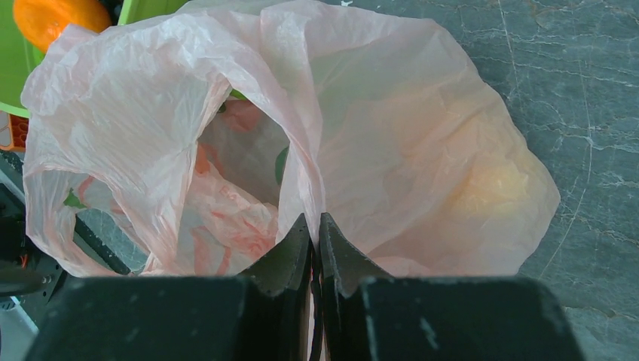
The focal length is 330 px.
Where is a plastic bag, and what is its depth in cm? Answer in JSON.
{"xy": [374, 108], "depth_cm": 21.3}
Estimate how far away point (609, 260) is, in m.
0.210
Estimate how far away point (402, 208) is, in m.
0.224
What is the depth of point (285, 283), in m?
0.071
